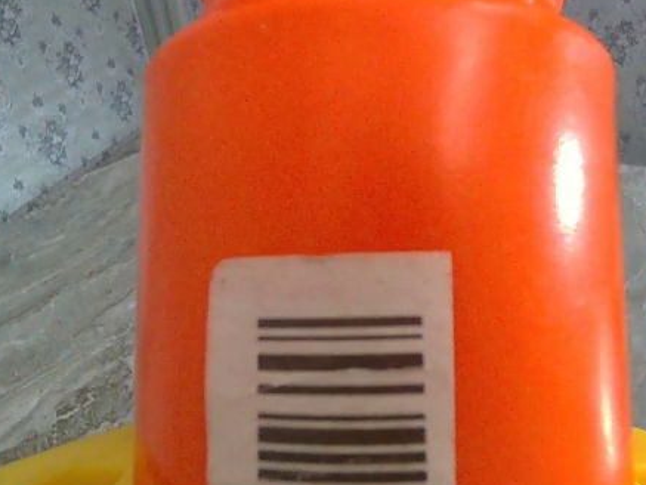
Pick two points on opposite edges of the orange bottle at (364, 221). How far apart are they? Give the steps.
True size ≈ 4.5 cm
Edges: (142, 222), (620, 220)
Apparent size = sqrt((620 - 142)^2 + (222 - 220)^2) = 478 px
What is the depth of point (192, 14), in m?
0.72
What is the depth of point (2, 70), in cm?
54.3
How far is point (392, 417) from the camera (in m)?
0.04
